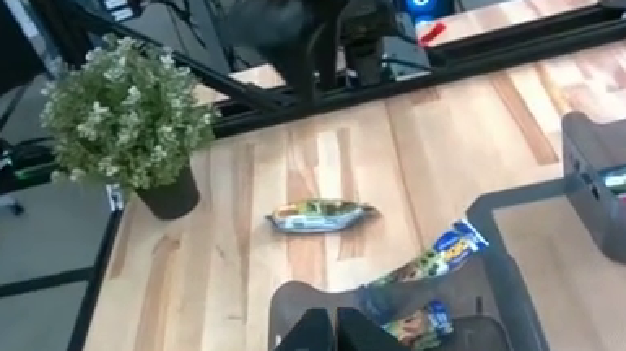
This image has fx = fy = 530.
Can you estimate how wide the potted plant at (126, 111) actually is? It measures about 7.0 inches.
At what distance from the camera does the green-and-blue wrapped granola bar at (321, 213) appear? The green-and-blue wrapped granola bar at (321, 213) sits about 23.1 inches away.
